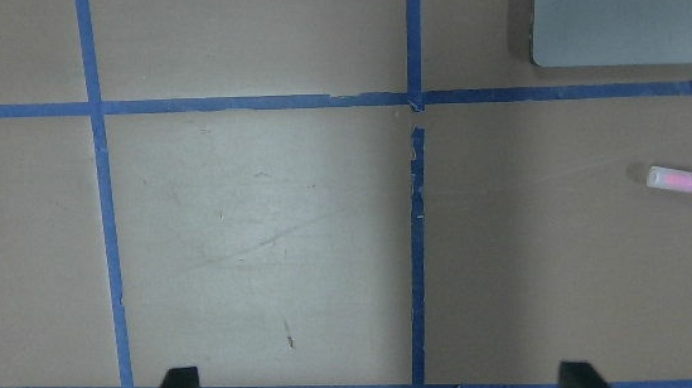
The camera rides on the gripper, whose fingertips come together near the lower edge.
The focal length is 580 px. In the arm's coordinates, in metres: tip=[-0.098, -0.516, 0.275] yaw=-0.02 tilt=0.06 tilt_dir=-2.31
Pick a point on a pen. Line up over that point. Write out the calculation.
Pen: pixel (663, 178)
Going straight down, the gripper lands at: (363, 182)
Gap right in the picture ≈ 0.218 m
Gap up in the picture ≈ 0.002 m
Picture right, in the arm's axes = (cos(yaw), sin(yaw)) = (cos(-0.02), sin(-0.02)) = (1.000, -0.020)
Picture up, in the arm's axes = (-sin(yaw), cos(yaw)) = (0.020, 1.000)
Move = gap right · picture right + gap up · picture up = 0.218 · (1.000, -0.020) + 0.002 · (0.020, 1.000) = (0.218, -0.002) m
New position = tip + move = (-0.098, -0.516) + (0.218, -0.002) = (0.120, -0.518) m
Length of the move = √(0.218² + (-0.002)²) = 0.218 m
Lined up to begin with (within 0.02 m)? 0.218 ≥ 0.02, so no
